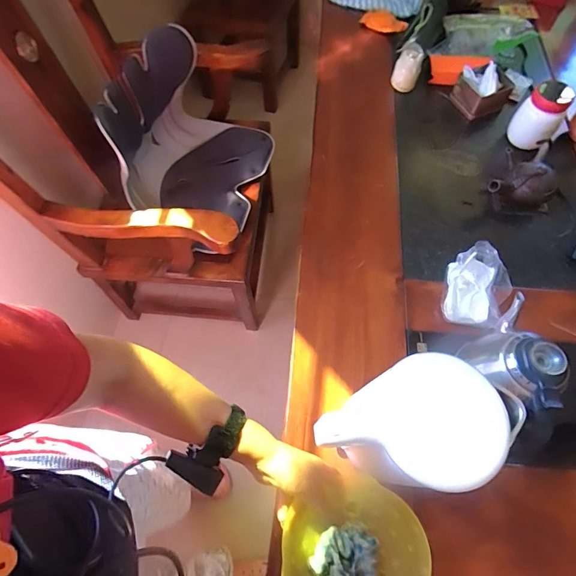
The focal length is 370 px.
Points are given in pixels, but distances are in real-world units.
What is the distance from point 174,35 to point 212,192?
0.424 meters

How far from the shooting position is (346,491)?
1.665ft

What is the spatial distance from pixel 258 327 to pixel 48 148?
0.865 m

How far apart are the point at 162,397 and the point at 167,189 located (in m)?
0.934

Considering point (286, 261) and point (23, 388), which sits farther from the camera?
point (286, 261)

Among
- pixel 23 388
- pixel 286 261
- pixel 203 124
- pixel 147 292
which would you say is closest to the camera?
pixel 23 388

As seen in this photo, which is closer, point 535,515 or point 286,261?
point 535,515

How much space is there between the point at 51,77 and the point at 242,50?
512 mm

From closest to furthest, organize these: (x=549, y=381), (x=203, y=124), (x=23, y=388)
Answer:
1. (x=23, y=388)
2. (x=549, y=381)
3. (x=203, y=124)

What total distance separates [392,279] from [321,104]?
49.2 cm

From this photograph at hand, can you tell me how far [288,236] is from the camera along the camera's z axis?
1714 millimetres

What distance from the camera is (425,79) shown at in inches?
37.60

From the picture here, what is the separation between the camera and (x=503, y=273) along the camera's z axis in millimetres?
665

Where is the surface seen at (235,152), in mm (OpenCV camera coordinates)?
(-170, -440, 1189)

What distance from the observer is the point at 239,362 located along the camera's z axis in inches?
52.94

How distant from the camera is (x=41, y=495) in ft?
1.140

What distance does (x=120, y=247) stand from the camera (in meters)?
1.054

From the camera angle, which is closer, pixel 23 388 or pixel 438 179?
pixel 23 388

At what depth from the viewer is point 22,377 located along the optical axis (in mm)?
253

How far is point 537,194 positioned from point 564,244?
4.45 inches

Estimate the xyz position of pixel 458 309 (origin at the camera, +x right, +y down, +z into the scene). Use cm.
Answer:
(29.5, 3.7, 63.6)

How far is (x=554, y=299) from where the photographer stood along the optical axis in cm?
67.2

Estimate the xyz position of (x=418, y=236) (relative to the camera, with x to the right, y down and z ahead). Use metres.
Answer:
(0.267, -0.105, 0.751)
